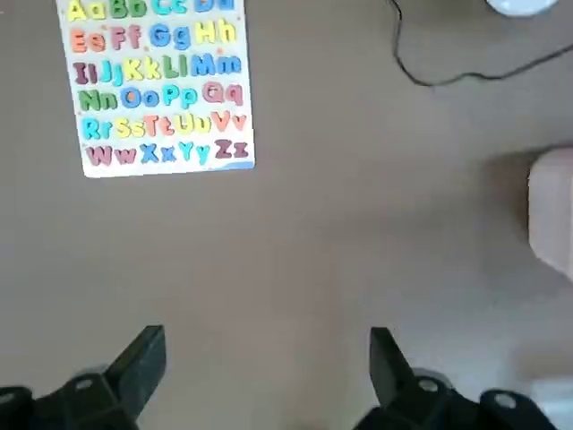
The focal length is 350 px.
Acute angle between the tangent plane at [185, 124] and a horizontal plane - 1°
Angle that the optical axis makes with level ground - 80°
